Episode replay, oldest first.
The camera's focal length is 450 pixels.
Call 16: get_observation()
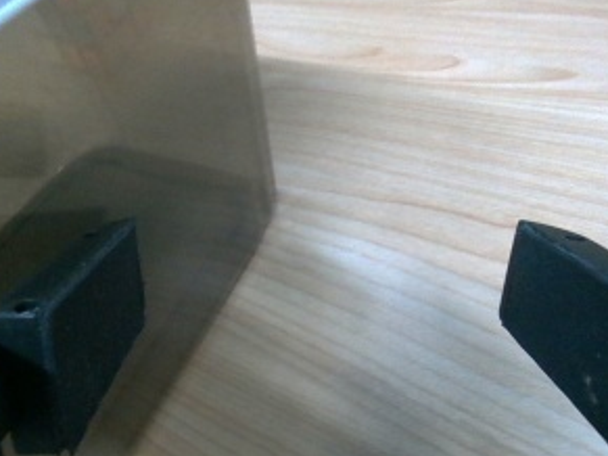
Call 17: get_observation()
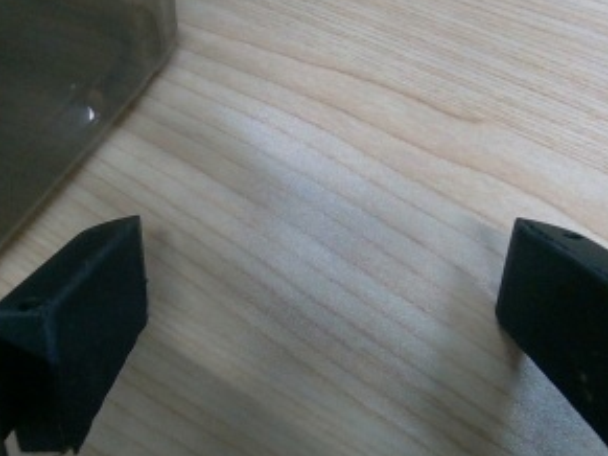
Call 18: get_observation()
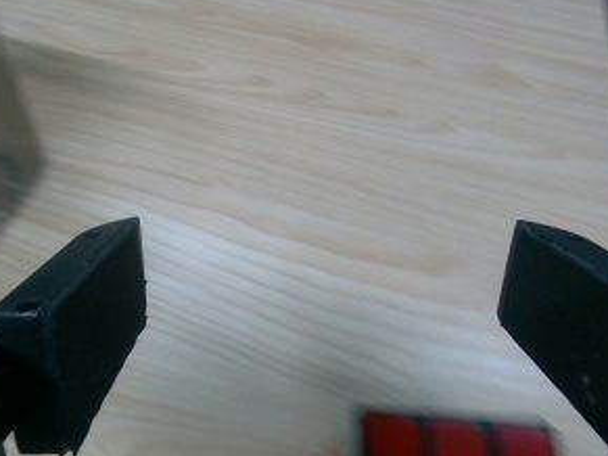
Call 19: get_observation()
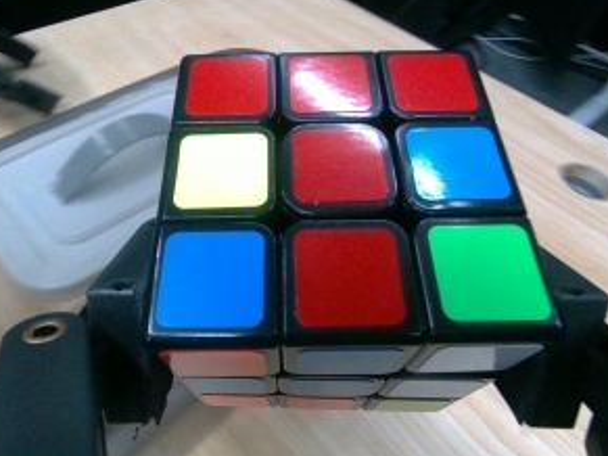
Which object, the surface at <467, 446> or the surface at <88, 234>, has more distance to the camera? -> the surface at <88, 234>
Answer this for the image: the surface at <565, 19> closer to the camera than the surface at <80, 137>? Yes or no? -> no
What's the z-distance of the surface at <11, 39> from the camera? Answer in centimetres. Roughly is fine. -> approximately 43 centimetres
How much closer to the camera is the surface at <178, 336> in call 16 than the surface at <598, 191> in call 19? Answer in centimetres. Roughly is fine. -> 30 centimetres
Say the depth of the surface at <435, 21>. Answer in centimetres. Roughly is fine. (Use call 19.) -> approximately 166 centimetres
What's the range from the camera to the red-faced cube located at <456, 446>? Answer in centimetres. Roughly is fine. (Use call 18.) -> approximately 12 centimetres
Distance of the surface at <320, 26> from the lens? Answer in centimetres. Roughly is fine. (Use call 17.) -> approximately 15 centimetres
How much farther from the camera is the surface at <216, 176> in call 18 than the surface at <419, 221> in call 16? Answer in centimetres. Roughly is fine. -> 7 centimetres
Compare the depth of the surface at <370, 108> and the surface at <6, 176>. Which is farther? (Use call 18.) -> the surface at <370, 108>
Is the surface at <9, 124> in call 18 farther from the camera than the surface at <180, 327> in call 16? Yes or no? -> yes
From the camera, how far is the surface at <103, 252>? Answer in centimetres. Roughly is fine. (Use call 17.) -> approximately 7 centimetres
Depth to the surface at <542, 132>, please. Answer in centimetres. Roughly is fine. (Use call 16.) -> approximately 19 centimetres
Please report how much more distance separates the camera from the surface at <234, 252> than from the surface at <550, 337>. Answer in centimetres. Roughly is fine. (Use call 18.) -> approximately 14 centimetres
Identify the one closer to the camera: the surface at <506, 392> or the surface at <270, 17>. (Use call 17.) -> the surface at <506, 392>
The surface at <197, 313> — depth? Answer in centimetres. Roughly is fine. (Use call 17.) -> approximately 10 centimetres
